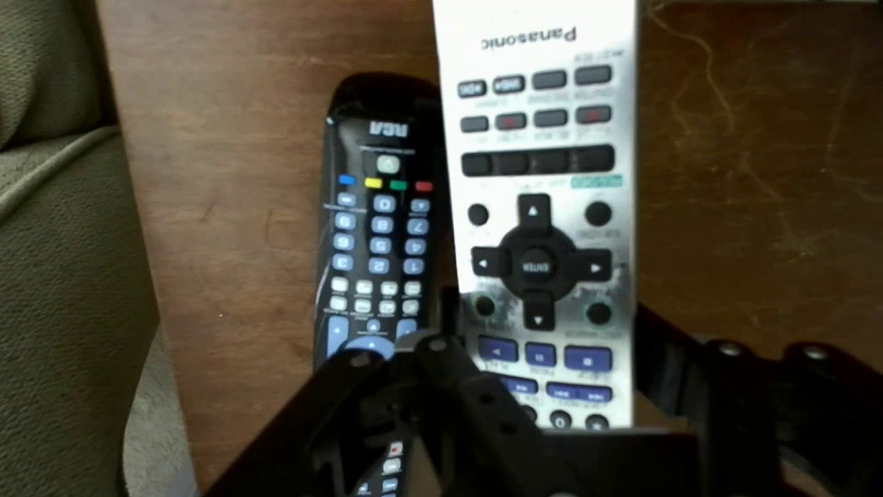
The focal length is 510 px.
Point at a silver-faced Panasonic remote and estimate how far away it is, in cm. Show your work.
Pixel: (538, 57)
Edge pixels: (452, 215), (635, 215)
Size in pixels = 635 - 452 = 183 px
Real size: about 4.9 cm
Depth = focal length * real size / size in pixels = 510 * 4.9 / 183 = 13.7 cm
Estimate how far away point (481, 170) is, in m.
0.139
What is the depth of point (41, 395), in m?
0.252
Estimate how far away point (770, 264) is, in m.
0.271
